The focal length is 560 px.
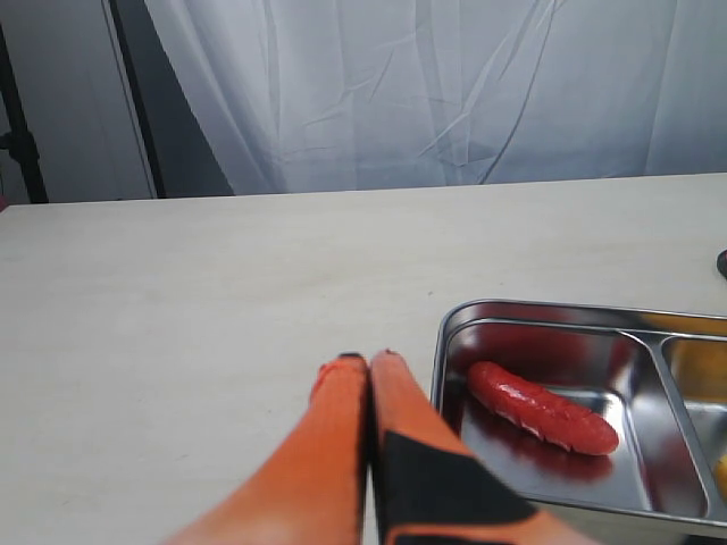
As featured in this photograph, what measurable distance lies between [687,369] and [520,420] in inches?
4.65

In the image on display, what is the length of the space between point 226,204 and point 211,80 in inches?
7.61

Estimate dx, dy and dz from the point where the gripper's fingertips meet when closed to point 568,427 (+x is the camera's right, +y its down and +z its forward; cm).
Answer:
(12.1, 7.5, 21.5)

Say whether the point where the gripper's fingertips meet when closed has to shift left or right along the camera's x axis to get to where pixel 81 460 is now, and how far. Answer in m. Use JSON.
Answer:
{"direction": "left", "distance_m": 0.179}

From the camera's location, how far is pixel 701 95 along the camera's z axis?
735mm

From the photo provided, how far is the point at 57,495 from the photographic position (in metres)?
0.335

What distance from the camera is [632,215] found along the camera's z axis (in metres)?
0.617

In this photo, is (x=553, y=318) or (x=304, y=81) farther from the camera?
(x=304, y=81)

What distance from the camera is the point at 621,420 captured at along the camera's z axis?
1.196 ft

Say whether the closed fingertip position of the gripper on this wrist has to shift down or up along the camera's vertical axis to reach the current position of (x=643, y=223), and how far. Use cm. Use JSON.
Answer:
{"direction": "up", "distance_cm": 5.7}

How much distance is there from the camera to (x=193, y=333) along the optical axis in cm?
46.3

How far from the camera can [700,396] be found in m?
0.374

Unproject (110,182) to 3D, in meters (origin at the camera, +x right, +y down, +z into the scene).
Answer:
(-0.476, -0.123, 1.069)

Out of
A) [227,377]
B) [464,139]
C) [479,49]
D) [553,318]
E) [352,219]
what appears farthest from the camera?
[464,139]

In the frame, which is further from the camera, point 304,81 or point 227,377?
point 304,81

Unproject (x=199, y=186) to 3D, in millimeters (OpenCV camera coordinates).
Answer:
(-314, -117, 1085)

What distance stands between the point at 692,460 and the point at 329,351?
24.7 centimetres

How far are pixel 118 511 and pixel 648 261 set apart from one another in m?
0.479

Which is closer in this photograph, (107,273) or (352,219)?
(107,273)

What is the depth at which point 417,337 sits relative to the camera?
445 mm

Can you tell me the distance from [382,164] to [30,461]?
1.772 ft

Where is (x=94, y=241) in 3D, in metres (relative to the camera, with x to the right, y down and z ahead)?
(-0.289, -0.006, 0.611)

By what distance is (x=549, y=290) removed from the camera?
49.5cm

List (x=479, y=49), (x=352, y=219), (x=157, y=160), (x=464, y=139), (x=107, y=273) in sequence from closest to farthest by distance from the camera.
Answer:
(x=107, y=273), (x=352, y=219), (x=479, y=49), (x=464, y=139), (x=157, y=160)

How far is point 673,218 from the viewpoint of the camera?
0.606 m

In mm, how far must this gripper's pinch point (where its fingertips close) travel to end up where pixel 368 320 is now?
348

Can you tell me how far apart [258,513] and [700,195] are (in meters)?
0.721
